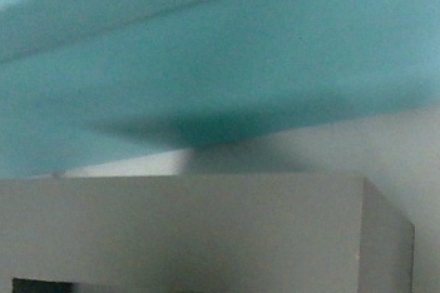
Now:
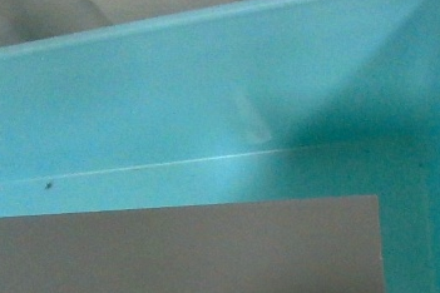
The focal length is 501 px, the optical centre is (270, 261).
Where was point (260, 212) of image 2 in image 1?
moved
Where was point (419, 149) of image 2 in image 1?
out of view
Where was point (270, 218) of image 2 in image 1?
moved
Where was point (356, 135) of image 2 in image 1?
out of view
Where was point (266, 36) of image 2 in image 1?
out of view
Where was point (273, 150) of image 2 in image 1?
out of view
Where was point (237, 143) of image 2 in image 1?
out of view
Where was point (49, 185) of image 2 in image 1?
out of view
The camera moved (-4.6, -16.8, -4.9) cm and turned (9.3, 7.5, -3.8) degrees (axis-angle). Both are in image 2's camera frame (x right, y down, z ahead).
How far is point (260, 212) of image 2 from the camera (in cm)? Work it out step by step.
Match in image 1: it moved, so can't triangulate
Depth ≈ 9.5 cm
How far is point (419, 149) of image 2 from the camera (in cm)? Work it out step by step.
Match in image 1: out of view, so can't triangulate
Depth ≈ 25.5 cm
